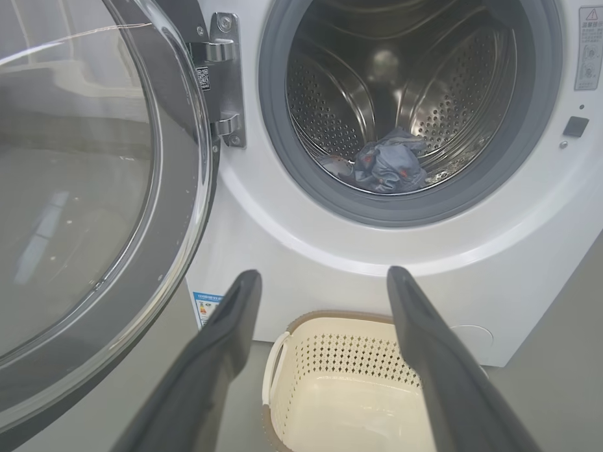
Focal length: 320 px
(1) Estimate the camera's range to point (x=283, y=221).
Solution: 44.8 centimeters
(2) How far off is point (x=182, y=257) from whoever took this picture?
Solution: 25.5 centimeters
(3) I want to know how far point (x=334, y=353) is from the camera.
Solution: 54.3 centimeters
